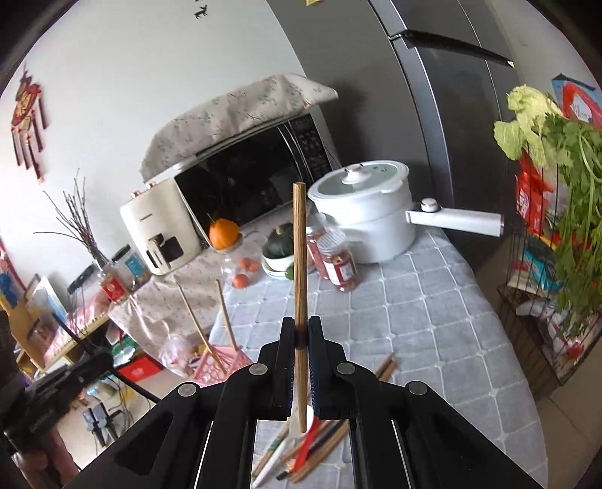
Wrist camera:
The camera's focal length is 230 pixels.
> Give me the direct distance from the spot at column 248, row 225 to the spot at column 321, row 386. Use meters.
It's about 0.662 m.
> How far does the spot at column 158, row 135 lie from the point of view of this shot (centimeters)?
It's 46.0 cm away.
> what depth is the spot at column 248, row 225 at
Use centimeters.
Approximately 68.9 cm.
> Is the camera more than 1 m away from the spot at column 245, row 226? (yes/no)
No
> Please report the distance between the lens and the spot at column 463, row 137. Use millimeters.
Looks like 431 mm.
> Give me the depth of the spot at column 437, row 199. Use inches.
It's roughly 21.8 in from the lens.
